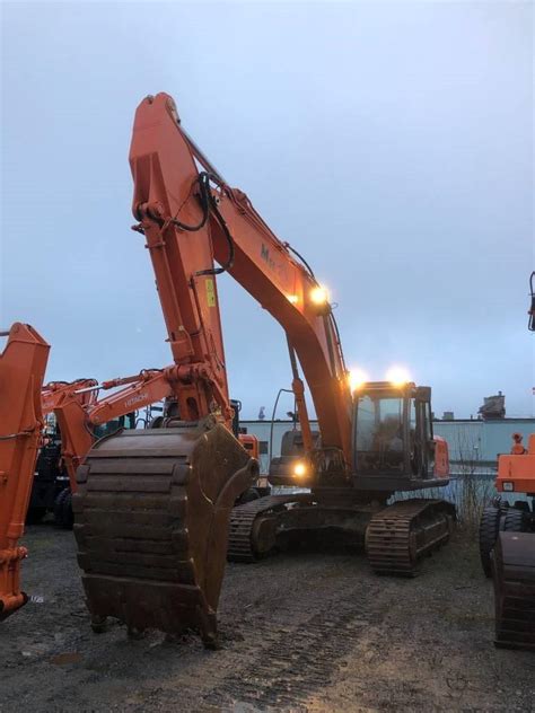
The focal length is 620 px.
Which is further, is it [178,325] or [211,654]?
[178,325]

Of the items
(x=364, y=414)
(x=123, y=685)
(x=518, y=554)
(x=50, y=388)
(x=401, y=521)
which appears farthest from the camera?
(x=50, y=388)

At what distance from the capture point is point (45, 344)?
18.9 ft

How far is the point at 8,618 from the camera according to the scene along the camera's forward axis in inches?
226

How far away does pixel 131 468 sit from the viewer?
4.45 meters

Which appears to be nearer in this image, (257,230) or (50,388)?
(257,230)

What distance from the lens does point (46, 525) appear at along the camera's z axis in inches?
550

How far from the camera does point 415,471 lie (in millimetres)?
9477

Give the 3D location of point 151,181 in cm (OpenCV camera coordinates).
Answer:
(-102, -154, 546)

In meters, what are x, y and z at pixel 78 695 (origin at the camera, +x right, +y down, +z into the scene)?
(-1.21, 2.17, 3.98)

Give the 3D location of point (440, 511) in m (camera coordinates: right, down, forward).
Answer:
(2.97, 2.66, 10.66)

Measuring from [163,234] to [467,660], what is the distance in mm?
4256

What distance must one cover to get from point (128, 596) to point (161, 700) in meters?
0.75

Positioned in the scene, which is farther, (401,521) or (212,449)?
(401,521)

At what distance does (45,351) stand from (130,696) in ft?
10.2

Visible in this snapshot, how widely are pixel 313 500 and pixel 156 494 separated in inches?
240

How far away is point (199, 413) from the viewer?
5.49 meters

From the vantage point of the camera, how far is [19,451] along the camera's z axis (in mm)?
5520

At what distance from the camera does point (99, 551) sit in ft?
14.6

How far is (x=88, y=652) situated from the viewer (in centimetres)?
478

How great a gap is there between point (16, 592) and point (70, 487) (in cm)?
772

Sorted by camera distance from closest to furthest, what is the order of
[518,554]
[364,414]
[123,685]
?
[123,685], [518,554], [364,414]

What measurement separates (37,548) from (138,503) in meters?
7.30
